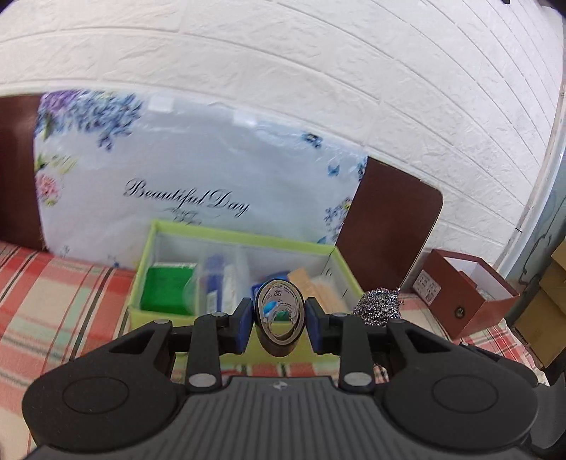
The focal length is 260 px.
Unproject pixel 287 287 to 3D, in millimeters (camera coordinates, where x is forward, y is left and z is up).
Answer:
(154, -5, -29)

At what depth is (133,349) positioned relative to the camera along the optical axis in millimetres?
77

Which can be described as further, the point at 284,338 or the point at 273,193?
the point at 273,193

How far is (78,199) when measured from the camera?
28.6 cm

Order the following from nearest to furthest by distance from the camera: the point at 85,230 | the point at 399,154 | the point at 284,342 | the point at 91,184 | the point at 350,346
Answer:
the point at 350,346 → the point at 284,342 → the point at 91,184 → the point at 85,230 → the point at 399,154

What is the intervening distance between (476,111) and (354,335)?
0.552 meters

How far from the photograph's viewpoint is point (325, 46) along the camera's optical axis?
0.920 ft

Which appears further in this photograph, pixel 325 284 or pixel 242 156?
pixel 325 284

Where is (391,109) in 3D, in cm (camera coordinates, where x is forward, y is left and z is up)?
(34.7, -17.3, 20.3)

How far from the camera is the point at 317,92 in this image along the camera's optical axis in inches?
12.46

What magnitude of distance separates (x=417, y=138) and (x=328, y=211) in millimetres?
210

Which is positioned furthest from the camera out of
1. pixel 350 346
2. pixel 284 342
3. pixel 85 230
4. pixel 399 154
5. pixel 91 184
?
pixel 399 154

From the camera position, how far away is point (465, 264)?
598 mm

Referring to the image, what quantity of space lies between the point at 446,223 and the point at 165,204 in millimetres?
554

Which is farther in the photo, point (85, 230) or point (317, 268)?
point (317, 268)

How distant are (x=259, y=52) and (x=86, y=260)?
0.398 m

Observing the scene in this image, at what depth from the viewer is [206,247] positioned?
361 mm

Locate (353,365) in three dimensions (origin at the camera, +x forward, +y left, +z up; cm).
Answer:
(6.7, -2.1, -3.6)

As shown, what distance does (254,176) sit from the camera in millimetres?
336

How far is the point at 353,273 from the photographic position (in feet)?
1.555

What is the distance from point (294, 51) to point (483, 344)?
2.236 feet

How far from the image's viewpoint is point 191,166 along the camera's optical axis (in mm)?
311

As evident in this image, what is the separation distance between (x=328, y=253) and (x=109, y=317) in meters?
0.337
